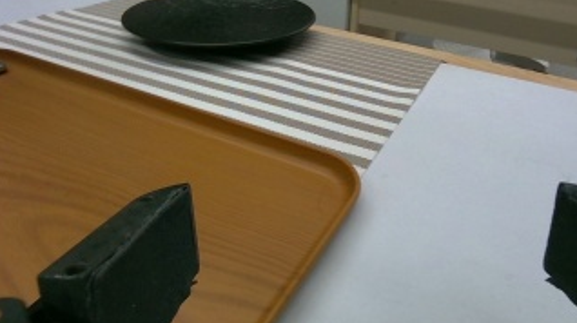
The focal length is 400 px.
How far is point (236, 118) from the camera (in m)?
0.300
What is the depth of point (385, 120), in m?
0.313
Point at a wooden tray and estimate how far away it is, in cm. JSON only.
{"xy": [71, 142], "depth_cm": 25.7}
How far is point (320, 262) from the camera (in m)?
0.195
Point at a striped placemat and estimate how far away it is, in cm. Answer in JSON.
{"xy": [325, 88], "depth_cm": 35.2}
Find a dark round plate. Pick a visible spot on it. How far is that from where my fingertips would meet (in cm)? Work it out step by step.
Where the fingertips would meet: at (367, 195), depth ≈ 11.2 cm
Dark round plate: at (205, 19), depth ≈ 46.5 cm
Forward = object depth - fingertip depth = 46.5 - 11.2 = 35.3 cm
Right of the fingertips ≈ -16.3 cm
Down from the fingertips ≈ -18.7 cm
Straight-line distance = √(forward² + right² + down²) = √(35.3² + (-16.3)² + (-18.7)²) = 43.1 cm
